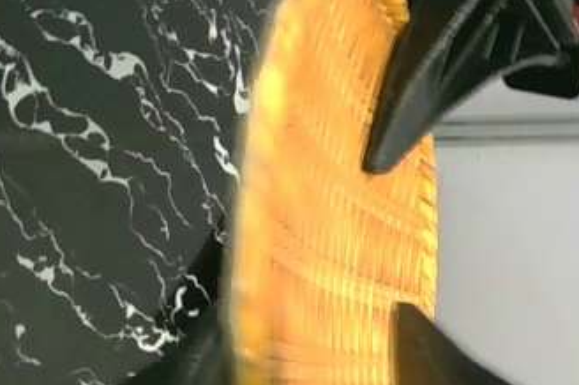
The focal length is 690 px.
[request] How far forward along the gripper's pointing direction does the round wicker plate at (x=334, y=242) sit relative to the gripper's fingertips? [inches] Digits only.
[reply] 2.0
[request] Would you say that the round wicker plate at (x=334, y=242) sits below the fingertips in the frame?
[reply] no
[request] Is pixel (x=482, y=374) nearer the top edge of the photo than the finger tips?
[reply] no
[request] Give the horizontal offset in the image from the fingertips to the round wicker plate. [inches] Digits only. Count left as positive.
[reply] -0.2
